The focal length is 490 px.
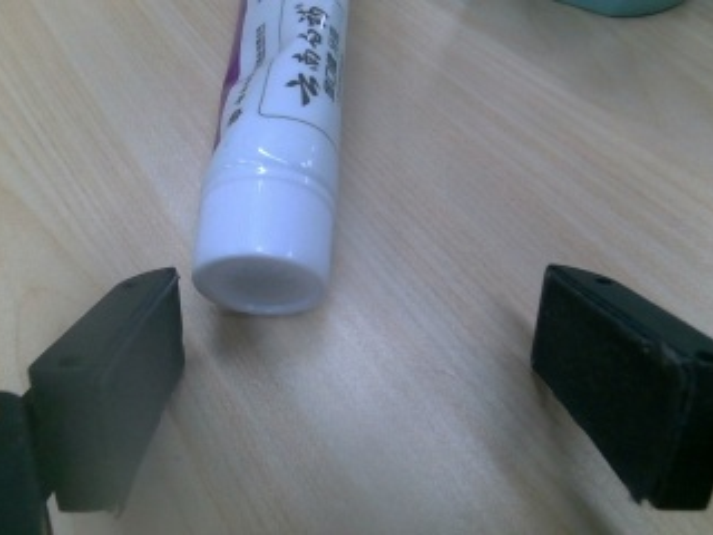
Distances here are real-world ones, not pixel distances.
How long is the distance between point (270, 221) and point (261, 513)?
0.181ft

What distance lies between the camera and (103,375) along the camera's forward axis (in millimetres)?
58

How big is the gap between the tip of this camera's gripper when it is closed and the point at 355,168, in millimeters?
38

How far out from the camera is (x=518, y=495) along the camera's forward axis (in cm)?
9.5

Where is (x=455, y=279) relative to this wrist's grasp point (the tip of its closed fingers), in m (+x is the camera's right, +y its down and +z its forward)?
(0.024, -0.004, 0.004)

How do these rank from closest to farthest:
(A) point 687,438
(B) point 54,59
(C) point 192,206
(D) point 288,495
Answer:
(A) point 687,438
(D) point 288,495
(C) point 192,206
(B) point 54,59

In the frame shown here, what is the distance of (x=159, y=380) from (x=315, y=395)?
35mm

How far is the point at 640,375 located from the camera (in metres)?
0.068

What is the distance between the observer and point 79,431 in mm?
58

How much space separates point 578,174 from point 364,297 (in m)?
0.068

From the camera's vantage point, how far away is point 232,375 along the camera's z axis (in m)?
0.103

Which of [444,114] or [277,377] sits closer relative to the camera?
[277,377]

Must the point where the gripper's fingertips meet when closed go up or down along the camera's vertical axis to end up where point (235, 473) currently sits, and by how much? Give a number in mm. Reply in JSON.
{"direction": "down", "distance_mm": 34}

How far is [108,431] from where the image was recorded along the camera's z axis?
0.195 ft

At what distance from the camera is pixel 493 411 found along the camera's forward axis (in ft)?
0.335

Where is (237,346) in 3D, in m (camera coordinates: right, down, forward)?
(-0.027, 0.018, 0.106)

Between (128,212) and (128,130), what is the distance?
0.098 feet

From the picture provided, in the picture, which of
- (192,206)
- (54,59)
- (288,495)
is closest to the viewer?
(288,495)

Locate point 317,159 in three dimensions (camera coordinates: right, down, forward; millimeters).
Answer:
(-8, -22, 97)

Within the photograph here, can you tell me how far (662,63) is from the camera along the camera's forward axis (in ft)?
0.516

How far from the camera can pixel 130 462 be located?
0.217 feet

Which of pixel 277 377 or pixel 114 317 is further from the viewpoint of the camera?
pixel 277 377

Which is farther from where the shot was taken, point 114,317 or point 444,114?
point 444,114

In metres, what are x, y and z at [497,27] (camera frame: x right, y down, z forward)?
(0.046, -0.079, 0.163)

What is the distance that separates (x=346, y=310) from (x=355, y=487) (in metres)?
0.037

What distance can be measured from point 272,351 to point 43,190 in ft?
0.256

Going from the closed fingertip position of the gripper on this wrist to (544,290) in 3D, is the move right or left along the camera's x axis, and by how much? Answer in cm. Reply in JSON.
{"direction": "right", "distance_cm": 3.4}
